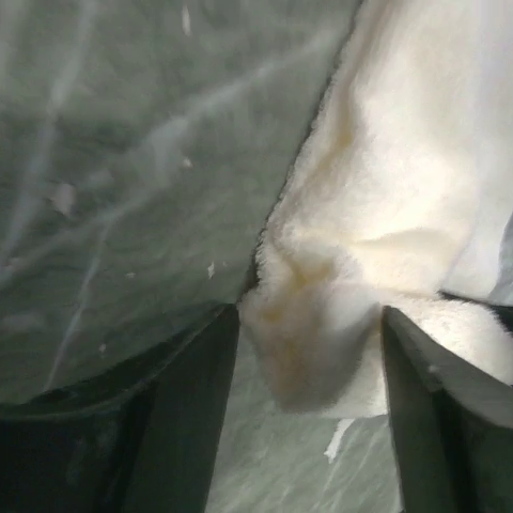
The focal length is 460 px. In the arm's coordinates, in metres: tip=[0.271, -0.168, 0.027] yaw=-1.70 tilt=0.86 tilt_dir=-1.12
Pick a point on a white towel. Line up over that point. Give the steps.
White towel: pixel (414, 168)
Spot straight below the gripper: (307, 313)
Error right in the picture ≈ 0.045 m
Error up in the picture ≈ 0.041 m
Picture right, in the arm's axes = (cos(yaw), sin(yaw)) = (cos(-1.70), sin(-1.70)) = (-0.129, -0.992)
Picture up, in the arm's axes = (-sin(yaw), cos(yaw)) = (0.992, -0.129)
Move = error right × picture right + error up × picture up = 0.045 × (-0.129, -0.992) + 0.041 × (0.992, -0.129) = (0.035, -0.050) m
Goal = tip + move = (0.271, -0.168) + (0.035, -0.050) = (0.306, -0.218) m
Distance to move = √(0.035² + (-0.050)²) = 0.061 m
Lined up to begin with (within 0.02 m)? 0.061 ≥ 0.02, so no
